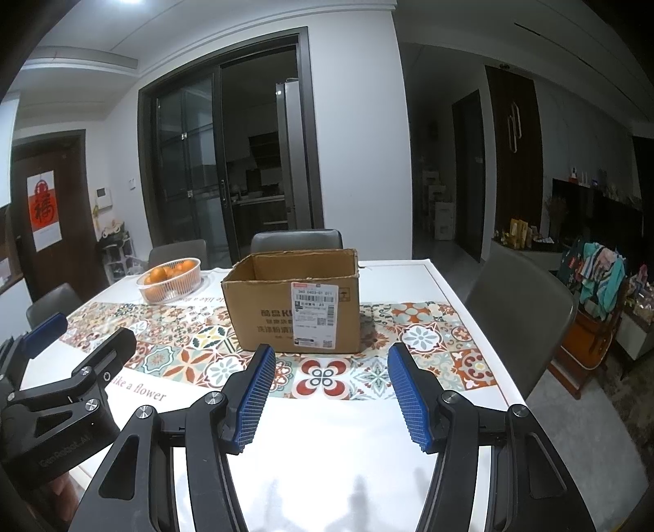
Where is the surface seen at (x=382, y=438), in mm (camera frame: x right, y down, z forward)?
(67, 201, 275)

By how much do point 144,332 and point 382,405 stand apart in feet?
1.990

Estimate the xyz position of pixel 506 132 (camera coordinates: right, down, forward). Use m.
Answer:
(1.751, -1.486, 1.724)

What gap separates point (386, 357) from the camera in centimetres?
42.2

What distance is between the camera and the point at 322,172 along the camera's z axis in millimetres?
1498

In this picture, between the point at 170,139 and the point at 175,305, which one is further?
the point at 170,139

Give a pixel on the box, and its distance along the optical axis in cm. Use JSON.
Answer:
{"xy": [294, 303], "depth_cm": 40.0}

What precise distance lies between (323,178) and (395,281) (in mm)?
1067

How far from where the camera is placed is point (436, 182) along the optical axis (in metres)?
3.502

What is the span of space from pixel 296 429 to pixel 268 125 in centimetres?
390.9

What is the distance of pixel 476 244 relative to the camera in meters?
2.734

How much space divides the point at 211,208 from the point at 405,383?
6.712 ft

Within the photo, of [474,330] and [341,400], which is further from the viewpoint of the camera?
[474,330]

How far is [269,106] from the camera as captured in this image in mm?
3008

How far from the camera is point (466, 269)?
2.511 meters

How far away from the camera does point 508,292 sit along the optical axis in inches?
18.49

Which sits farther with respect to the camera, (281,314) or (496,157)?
(496,157)

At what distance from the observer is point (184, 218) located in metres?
1.833
